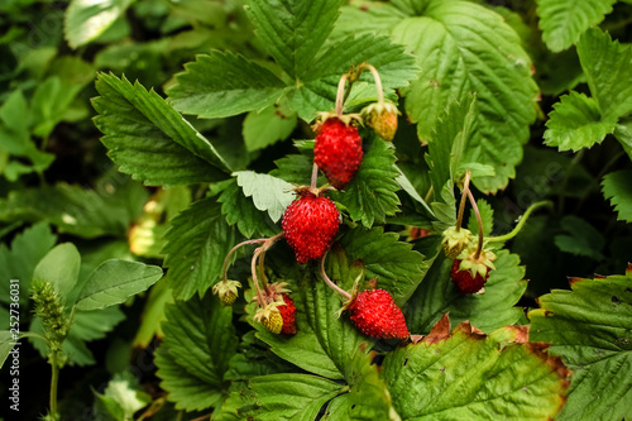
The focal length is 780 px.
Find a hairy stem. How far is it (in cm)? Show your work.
Location: (520, 223)
Opposite edges: (488, 242), (549, 200)
Size in pixels = sqrt((549 - 488)^2 + (242 - 200)^2) = 74 px
Real size: about 1.6 cm
Distance from the camera = focal length * real size / size in pixels = 780 * 1.6 / 74 = 16.9 cm
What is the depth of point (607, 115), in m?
0.18
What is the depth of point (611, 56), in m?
0.18
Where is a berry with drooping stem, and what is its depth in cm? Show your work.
Location: (370, 310)
Opposite edges: (320, 271), (407, 336)
Size in pixels = sqrt((407 - 320)^2 + (336 - 271)^2) = 109 px
Real size: about 2.1 cm
Distance from the camera = focal length * real size / size in pixels = 780 * 2.1 / 109 = 15.0 cm
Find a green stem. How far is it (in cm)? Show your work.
Location: (478, 223)
Opposite edges: (470, 190), (479, 256)
Size in pixels = sqrt((479 - 470)^2 + (256 - 190)^2) = 67 px
Real size: about 1.3 cm
Distance from the camera = focal length * real size / size in pixels = 780 * 1.3 / 67 = 15.1 cm
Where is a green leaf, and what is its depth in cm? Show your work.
Location: (474, 377)
Opposite edges: (382, 373), (566, 381)
Size in pixels = sqrt((566 - 382)^2 + (381 - 373)^2) = 184 px
Real size: about 3.5 cm
Distance from the camera = focal length * real size / size in pixels = 780 * 3.5 / 184 = 14.8 cm
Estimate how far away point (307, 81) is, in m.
0.18
